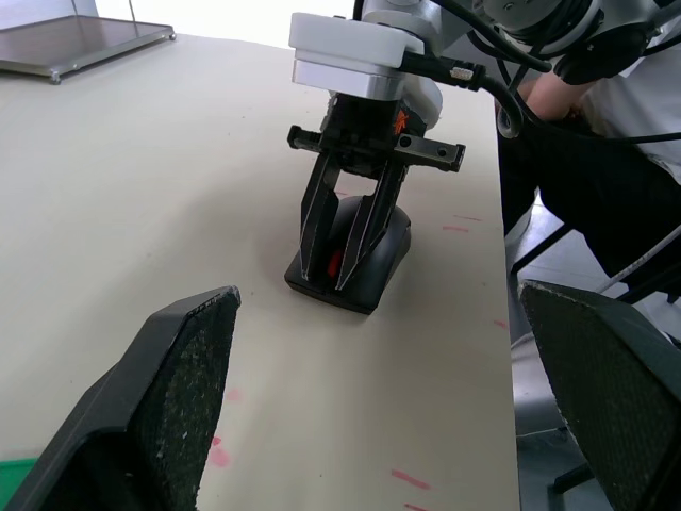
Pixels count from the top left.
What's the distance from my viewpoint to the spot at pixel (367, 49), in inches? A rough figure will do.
6 in
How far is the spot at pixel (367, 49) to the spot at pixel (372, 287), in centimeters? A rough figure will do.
13 cm
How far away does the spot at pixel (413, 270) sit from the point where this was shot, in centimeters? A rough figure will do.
28 cm
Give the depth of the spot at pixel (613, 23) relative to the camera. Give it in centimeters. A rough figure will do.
29 cm
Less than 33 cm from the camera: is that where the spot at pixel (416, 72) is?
yes
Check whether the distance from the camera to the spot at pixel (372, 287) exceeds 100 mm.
yes
